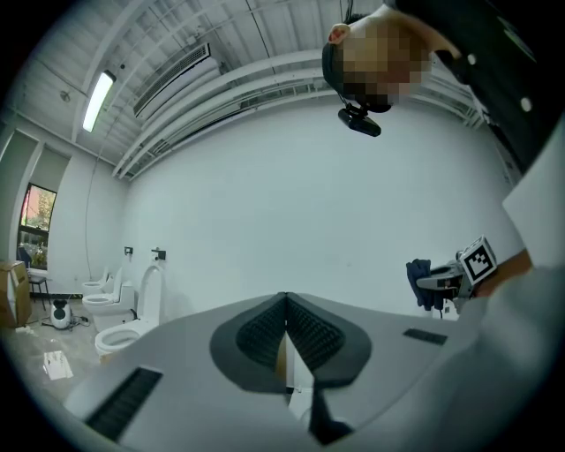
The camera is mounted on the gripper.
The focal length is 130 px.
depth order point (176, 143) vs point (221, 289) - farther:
point (176, 143)
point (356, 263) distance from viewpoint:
70.2 centimetres
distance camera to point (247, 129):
115.4 centimetres
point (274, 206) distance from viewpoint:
90.6 centimetres
